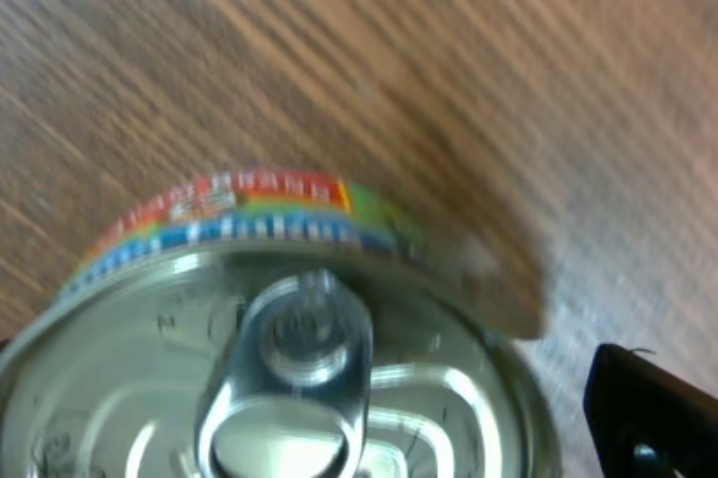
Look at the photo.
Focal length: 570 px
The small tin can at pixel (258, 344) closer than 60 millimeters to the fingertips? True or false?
true
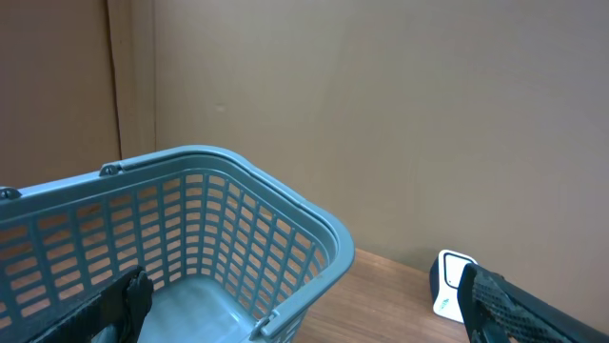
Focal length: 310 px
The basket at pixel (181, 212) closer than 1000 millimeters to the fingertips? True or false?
true
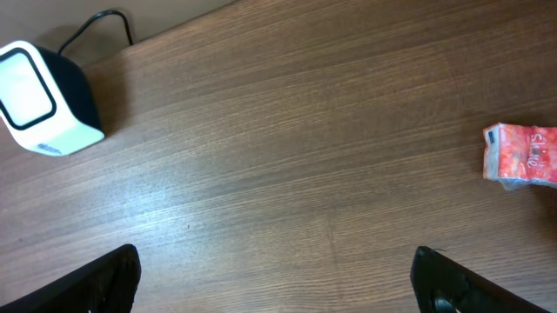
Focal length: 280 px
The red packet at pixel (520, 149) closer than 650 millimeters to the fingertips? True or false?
true
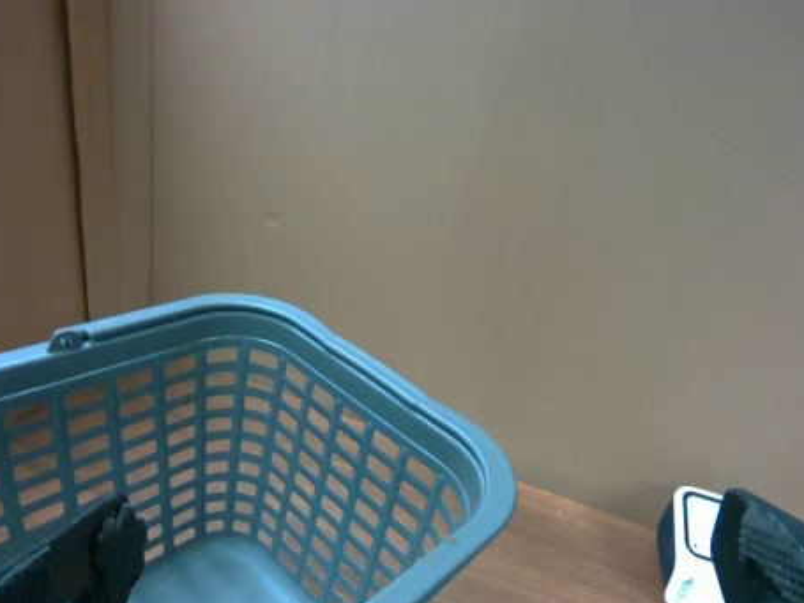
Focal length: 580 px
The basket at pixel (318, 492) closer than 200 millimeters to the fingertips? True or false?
false
